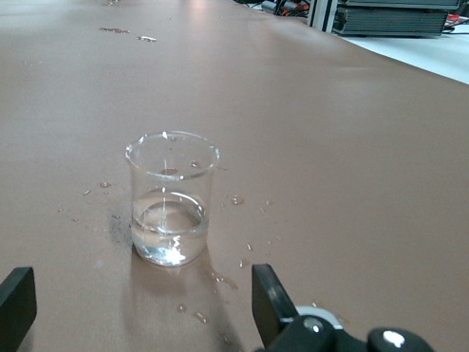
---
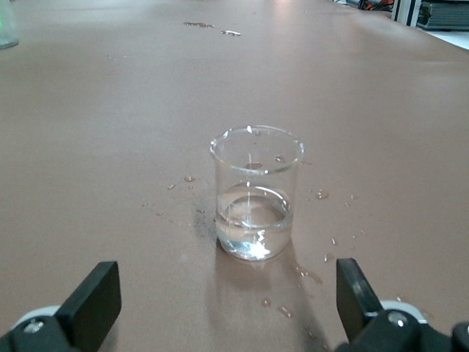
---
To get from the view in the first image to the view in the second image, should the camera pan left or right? Left
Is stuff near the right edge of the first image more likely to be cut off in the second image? Yes
